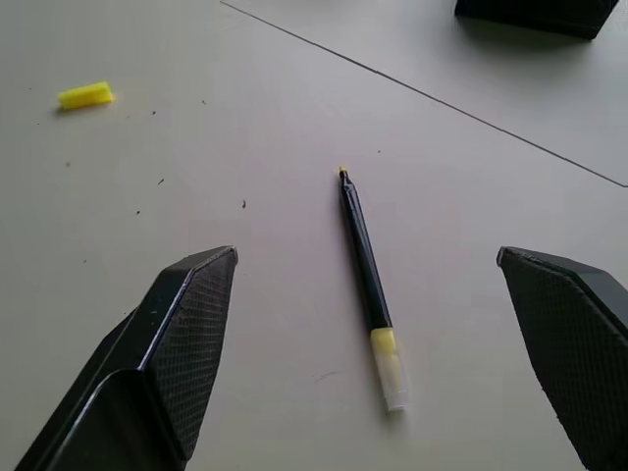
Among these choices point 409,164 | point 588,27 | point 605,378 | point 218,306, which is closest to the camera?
point 605,378

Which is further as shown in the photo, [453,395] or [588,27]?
[588,27]

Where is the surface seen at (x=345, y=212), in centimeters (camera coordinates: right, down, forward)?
(2.0, -1.3, 21.4)

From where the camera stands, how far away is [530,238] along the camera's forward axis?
0.677 ft

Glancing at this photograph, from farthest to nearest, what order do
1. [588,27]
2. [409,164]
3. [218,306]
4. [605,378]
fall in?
[588,27]
[409,164]
[218,306]
[605,378]

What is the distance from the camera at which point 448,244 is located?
202 mm

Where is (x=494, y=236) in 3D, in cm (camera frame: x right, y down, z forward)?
(9.9, 0.1, 20.6)

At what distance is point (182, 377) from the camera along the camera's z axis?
0.222 feet

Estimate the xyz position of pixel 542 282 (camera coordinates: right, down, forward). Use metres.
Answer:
(0.050, 0.010, 0.082)

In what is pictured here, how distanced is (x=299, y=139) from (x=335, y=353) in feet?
0.453

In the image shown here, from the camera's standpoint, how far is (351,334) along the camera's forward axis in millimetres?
174

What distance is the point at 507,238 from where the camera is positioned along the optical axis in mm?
206

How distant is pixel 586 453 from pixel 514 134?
0.233 metres

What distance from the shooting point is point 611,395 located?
63mm

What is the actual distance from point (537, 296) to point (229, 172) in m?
0.182

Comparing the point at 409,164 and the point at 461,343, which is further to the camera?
the point at 409,164

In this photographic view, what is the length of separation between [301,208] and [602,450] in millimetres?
167

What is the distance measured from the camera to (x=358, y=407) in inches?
6.14

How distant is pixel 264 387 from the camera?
0.159m

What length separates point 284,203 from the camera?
8.49 inches

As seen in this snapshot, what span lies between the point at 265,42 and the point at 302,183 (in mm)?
158

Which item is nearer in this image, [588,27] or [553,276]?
[553,276]

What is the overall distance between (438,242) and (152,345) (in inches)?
6.67
